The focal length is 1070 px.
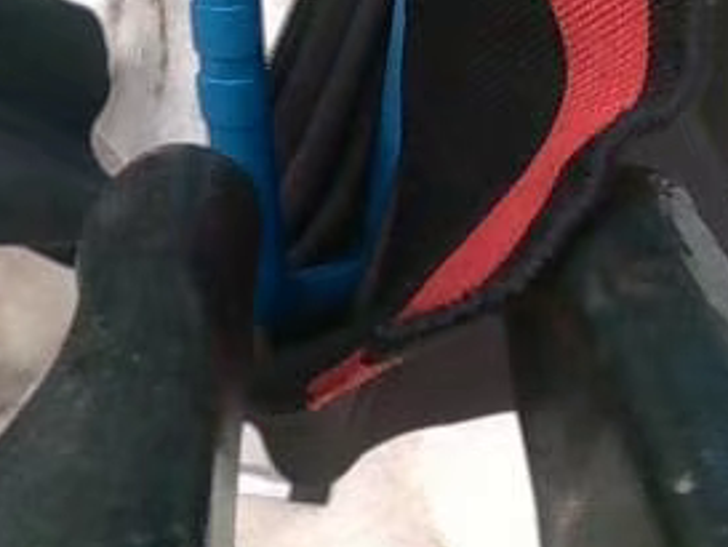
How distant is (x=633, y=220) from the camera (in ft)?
0.261

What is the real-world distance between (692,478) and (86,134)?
2.446ft

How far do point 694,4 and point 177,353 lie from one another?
0.042 metres

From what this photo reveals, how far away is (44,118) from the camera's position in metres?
0.714

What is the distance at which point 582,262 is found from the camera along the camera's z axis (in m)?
0.078

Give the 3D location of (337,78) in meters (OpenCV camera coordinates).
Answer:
(-0.003, -0.024, 0.131)

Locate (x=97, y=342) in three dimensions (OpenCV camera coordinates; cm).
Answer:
(-1.7, 0.5, 7.0)

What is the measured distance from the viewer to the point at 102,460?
6.1 cm

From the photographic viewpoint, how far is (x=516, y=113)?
0.084 m

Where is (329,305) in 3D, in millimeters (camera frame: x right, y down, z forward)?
(-4, 3, 117)

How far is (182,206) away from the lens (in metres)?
0.087

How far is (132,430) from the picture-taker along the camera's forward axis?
0.063 metres

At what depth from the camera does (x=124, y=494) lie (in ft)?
0.196

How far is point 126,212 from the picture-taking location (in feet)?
0.290

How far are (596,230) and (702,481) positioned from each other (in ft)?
0.075

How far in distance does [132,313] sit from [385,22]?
0.069 m
